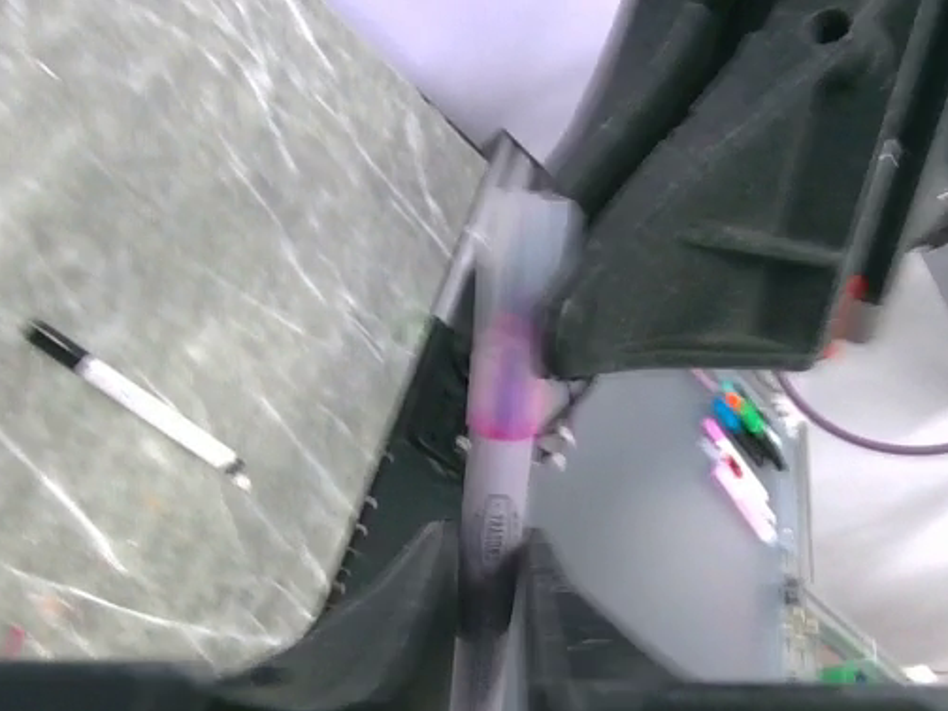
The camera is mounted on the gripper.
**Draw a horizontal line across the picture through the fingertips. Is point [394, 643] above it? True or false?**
False.

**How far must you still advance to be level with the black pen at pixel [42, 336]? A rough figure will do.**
19 centimeters.

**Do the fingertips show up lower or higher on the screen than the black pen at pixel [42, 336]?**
Lower.

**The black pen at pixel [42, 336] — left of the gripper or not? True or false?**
True.

